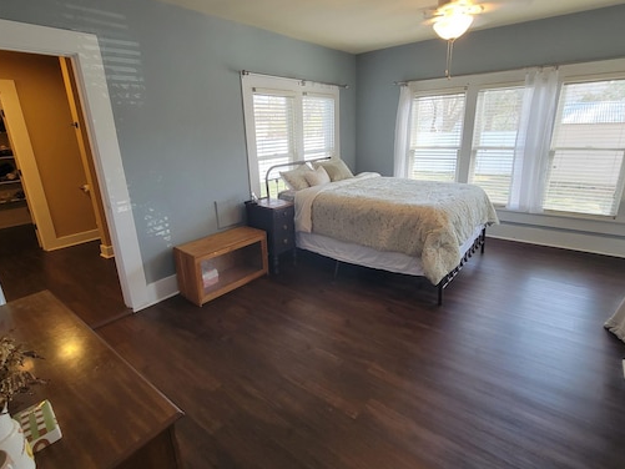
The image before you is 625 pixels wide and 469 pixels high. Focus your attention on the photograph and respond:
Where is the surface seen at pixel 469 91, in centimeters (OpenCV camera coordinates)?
(200, -182, 419)

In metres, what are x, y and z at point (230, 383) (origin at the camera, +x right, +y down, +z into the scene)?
(-0.50, 0.91, 2.07)

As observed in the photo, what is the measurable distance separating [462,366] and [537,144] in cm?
301

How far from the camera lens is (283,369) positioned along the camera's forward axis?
2.18 m

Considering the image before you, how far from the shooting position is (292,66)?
4014 mm

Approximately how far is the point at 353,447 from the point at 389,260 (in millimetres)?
1746

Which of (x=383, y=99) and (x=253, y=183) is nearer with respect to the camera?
(x=253, y=183)

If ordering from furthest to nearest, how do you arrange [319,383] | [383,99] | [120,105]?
1. [383,99]
2. [120,105]
3. [319,383]

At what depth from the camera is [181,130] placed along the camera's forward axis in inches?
119

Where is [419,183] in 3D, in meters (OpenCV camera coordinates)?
(1.26, -0.59, 3.89)

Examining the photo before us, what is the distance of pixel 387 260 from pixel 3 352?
2726 millimetres

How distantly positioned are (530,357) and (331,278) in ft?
5.93

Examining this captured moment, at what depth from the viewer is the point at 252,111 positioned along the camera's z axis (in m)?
3.59

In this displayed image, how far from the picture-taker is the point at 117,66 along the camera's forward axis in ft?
8.34

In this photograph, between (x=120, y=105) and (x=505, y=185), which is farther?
(x=505, y=185)

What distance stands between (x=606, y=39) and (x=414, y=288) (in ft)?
10.4

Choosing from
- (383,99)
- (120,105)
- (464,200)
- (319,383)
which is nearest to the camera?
(319,383)

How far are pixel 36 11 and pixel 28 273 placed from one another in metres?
2.73

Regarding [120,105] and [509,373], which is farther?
[120,105]

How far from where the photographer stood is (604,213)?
368 centimetres

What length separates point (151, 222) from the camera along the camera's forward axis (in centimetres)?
295

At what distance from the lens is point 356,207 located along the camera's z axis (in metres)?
3.19

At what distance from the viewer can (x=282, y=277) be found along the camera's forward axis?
11.5 feet
